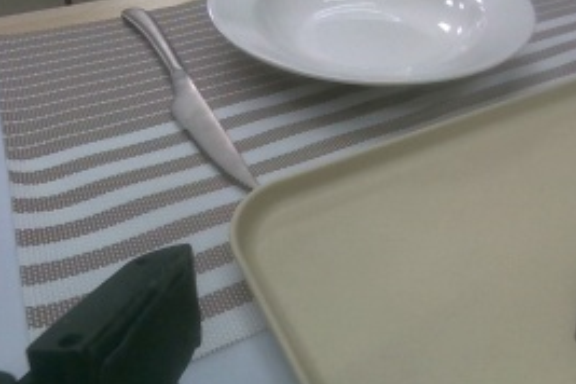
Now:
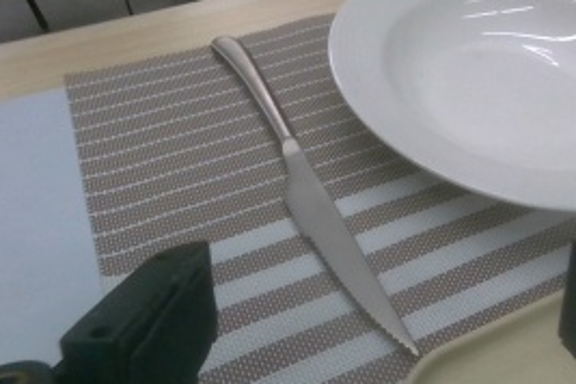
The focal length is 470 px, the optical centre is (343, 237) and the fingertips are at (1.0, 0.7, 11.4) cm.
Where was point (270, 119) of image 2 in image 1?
[165, 60]
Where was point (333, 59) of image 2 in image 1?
[210, 5]
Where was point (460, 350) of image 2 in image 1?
[294, 184]
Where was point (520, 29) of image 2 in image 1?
out of view
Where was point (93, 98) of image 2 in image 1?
[14, 51]
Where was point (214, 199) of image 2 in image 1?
[112, 112]
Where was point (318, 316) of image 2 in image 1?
[187, 178]
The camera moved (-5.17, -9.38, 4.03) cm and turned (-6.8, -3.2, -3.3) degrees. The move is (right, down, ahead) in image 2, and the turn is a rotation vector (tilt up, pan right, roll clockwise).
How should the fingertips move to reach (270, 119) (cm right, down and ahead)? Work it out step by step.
Match in image 1: (165, 60)
Lens distortion: small
Without the rotation = (165, 60) rotated by (6.8, 3.2, 3.3) degrees = (198, -13)
Shift in y = -13 - 119 = -132 px
Pixels from centre = -13 - 237 = -250 px
Depth = (focal length * move down - pixels from centre * move ahead) / shift = (470 * (-9.38) - (-250) * 4.03) / (-132) = (-4408.6 - (-1007.5)) / (-132) = -3401.1 / (-132) = 25.8 cm
Right of the camera = (x - centre x) * depth / focal length = (270 - 343) * 25.8 / 470 = -4.0 cm
Down from the camera = (y - centre y) * depth / focal length = (119 - 237) * 25.8 / 470 = -6.5 cm
Offset = (right, down, depth) - fingertips = (-4.0, -6.5, 25.8) - (1.0, 0.7, 11.4) = (-5.0, -7.2, 14.4) cm
Between the fingers? no
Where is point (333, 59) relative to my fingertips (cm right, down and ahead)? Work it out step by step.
Match in image 1: (210, 5)
Lens distortion: small
Without the rotation = (210, 5) rotated by (6.8, 3.2, 3.3) degrees = (246, -72)
Shift in y = -72 - 59 = -131 px
Pixels from centre = -72 - 237 = -309 px
Depth = (focal length * move down - pixels from centre * move ahead) / shift = (470 * (-9.38) - (-309) * 4.03) / (-131) = (-4408.6 - (-1245.27)) / (-131) = -3163.33 / (-131) = 24.1 cm
Right of the camera = (x - centre x) * depth / focal length = (333 - 343) * 24.1 / 470 = -0.5 cm
Down from the camera = (y - centre y) * depth / focal length = (59 - 237) * 24.1 / 470 = -9.1 cm
Offset = (right, down, depth) - fingertips = (-0.5, -9.1, 24.1) - (1.0, 0.7, 11.4) = (-1.5, -9.8, 12.7) cm
Between the fingers? no
